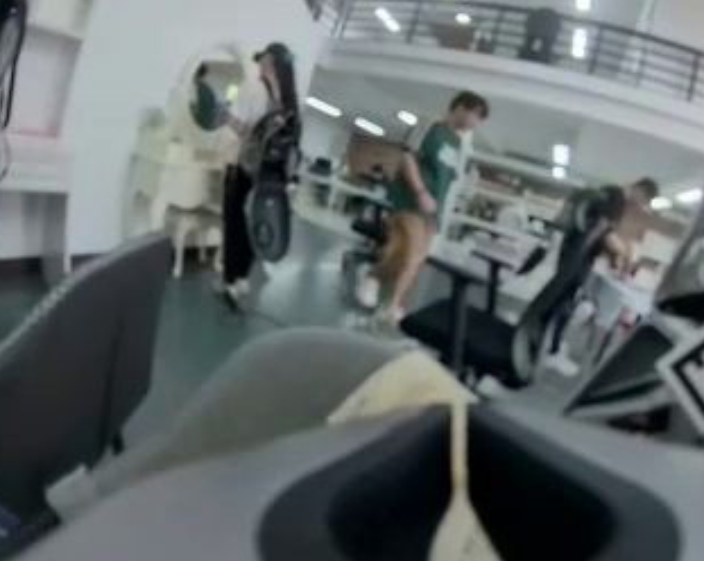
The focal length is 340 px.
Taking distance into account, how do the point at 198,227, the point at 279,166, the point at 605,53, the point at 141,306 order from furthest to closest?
the point at 605,53 → the point at 198,227 → the point at 279,166 → the point at 141,306

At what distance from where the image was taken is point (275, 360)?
389 millimetres

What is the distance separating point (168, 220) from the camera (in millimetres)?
2103

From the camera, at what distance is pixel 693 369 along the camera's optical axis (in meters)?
0.157

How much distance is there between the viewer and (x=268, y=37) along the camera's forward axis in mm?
2261

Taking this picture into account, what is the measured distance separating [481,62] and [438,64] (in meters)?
0.574

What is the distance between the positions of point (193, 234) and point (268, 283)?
61.7 centimetres

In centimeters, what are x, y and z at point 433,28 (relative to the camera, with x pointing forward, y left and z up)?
(380.6, -92.1, 343.4)

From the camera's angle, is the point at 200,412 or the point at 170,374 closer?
the point at 200,412

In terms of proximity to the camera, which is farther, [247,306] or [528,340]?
[247,306]

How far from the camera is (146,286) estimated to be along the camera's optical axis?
1.606 ft

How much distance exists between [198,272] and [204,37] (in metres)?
1.536

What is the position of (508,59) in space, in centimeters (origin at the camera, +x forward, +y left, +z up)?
(304.8, -163.2, 249.8)

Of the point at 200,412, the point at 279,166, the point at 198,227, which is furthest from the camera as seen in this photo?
the point at 198,227

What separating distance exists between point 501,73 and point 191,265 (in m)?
3.616

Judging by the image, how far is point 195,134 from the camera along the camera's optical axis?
7.152ft

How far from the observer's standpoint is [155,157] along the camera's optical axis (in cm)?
187.8

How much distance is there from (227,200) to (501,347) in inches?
64.40

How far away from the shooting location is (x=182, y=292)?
2078 millimetres

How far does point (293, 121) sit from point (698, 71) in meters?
4.424

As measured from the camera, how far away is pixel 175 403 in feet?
4.259

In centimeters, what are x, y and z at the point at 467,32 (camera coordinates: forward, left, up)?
(354.0, -132.2, 322.4)

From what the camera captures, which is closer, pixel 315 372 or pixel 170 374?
pixel 315 372
